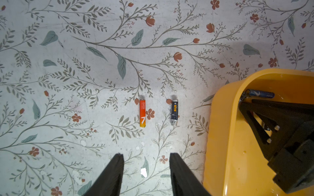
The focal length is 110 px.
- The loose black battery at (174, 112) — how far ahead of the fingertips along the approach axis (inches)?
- The loose black battery at (174, 112): 3.6 inches.
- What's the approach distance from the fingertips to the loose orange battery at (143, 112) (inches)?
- Looks like 3.5 inches.
